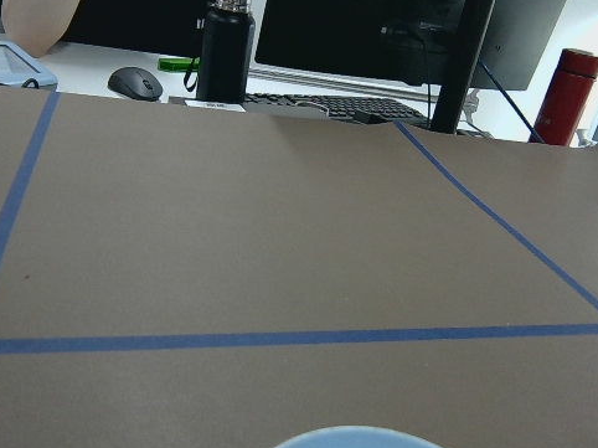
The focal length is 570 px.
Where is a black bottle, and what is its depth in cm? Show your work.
Position in the image: (227, 41)
Opposite edges: (202, 38), (250, 44)
Span in the image = √((250 - 202)² + (44 - 38)²) = 48 px
Physical span ≈ 6.6 cm
Depth = focal length · physical span / span in the image = 570 · 6.6 / 48 = 78.4 cm
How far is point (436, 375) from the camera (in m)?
0.31
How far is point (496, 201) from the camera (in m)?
0.56
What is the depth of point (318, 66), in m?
0.79
